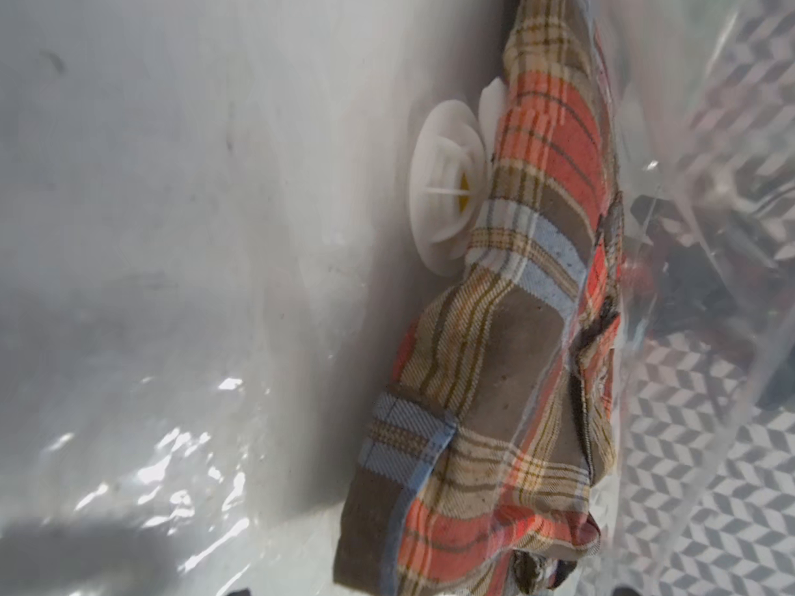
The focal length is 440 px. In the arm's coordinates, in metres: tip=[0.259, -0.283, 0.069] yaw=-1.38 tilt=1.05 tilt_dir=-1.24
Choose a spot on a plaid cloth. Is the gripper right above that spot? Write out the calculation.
Plaid cloth: at (486, 452)
Going straight down, the gripper lands at: (236, 503)
Error right in the image ≈ 0.049 m
Error up in the image ≈ 0.004 m
Image right, in the arm's axes = (cos(yaw), sin(yaw)) = (cos(-1.38), sin(-1.38)) = (0.190, -0.982)
Image up, in the arm's axes = (-sin(yaw), cos(yaw)) = (0.982, 0.190)
Move = error right × image right + error up × image up = 0.049 × (0.190, -0.982) + 0.004 × (0.982, 0.190) = (0.013, -0.047) m
Target = tip + move = (0.259, -0.283) + (0.013, -0.047) = (0.272, -0.330) m
Distance to move = √(0.013² + (-0.047)²) = 0.049 m
Lined up (within 0.02 m)? 0.049 ≥ 0.02, so no
